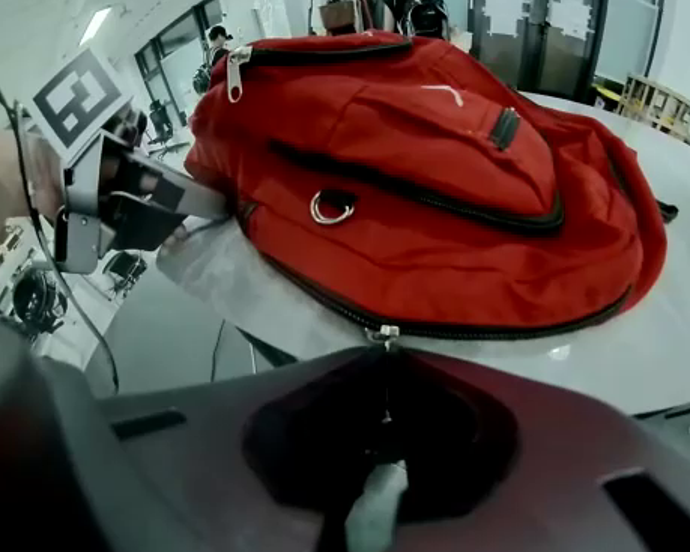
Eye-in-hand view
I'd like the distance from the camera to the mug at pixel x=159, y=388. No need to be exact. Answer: There isn't a mug in this view.
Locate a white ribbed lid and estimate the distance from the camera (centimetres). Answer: The camera can't see the white ribbed lid from here.
